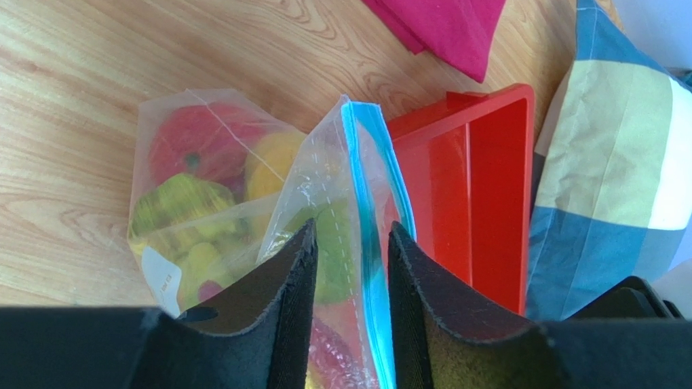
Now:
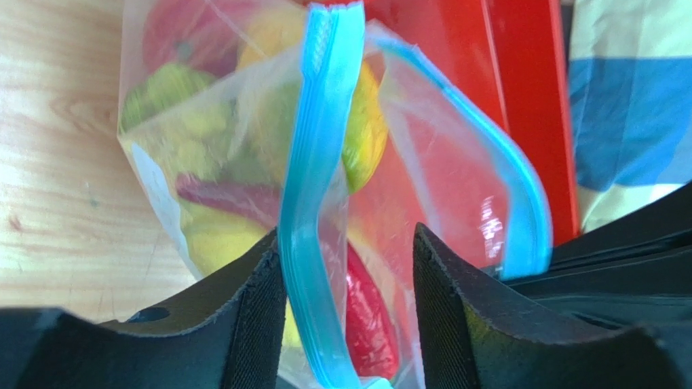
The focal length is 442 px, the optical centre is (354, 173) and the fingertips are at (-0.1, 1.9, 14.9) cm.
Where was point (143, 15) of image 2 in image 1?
[157, 127]
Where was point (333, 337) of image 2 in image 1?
out of view
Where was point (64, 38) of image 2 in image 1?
[86, 158]
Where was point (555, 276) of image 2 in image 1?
out of view
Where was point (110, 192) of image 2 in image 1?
[93, 296]
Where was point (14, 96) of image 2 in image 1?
[29, 207]
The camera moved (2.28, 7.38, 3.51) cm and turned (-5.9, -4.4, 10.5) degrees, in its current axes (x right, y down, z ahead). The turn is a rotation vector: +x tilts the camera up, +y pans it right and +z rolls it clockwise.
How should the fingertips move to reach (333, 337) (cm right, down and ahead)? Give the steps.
Match in image 1: out of view, so can't triangulate
Depth ≈ 13.0 cm
Right of the camera = (x - centre x) × depth / focal length = (333 - 354) × 13.0 / 442 = -0.6 cm
Down from the camera = (y - centre y) × depth / focal length = (337 - 173) × 13.0 / 442 = 4.8 cm
Offset = (right, down, depth) - fingertips = (-0.6, 4.8, 13.0) - (-0.1, 1.9, 14.9) = (-0.5, 2.9, -1.9) cm
Is that point where the fingertips would close? maybe
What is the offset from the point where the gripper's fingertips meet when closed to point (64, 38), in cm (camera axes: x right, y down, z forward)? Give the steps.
Match in image 1: (86, 158)
Lens distortion: small
Corrected for the turn = (86, 158) rotated by (5.9, 4.4, -10.5) degrees = (127, 158)
Parallax in y = 158 - 38 = 120 px
Pixels from centre = 158 - 173 = -15 px
Depth = (focal length × move down - pixels from centre × move ahead) / parallax = (442 × 7.38 - (-15) × 3.51) / 120 = (3261.96 - (-52.65)) / 120 = 3314.61 / 120 = 27.6 cm
Right of the camera ≈ -18.4 cm
Down from the camera ≈ -8.6 cm
Offset = (right, down, depth) - fingertips = (-18.4, -8.6, 27.6) - (-0.1, 1.9, 14.9) = (-18.3, -10.5, 12.7) cm
Is that point where the fingertips would close? no
